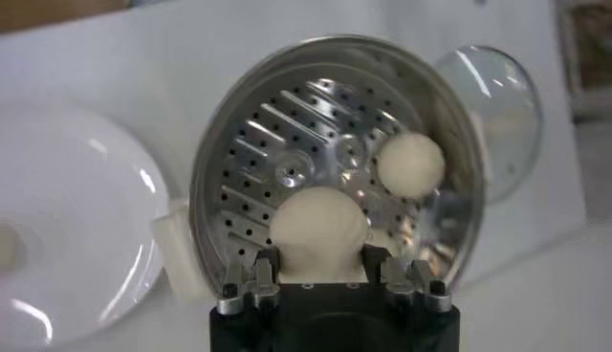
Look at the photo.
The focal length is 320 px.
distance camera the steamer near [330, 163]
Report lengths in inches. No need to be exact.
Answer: The camera sees the steamer near [330, 163] at a depth of 14 in.
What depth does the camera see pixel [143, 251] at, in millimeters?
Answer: Relative to the camera, pixel [143, 251] sits at a depth of 439 mm.
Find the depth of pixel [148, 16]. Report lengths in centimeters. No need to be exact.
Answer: The distance from the camera to pixel [148, 16] is 43 cm.
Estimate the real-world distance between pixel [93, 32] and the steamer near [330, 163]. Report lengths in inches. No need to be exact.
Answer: The actual distance between pixel [93, 32] and the steamer near [330, 163] is close to 14 in.
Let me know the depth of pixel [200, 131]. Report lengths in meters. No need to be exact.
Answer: The range from the camera to pixel [200, 131] is 0.46 m.
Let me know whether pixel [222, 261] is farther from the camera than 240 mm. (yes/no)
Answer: Yes
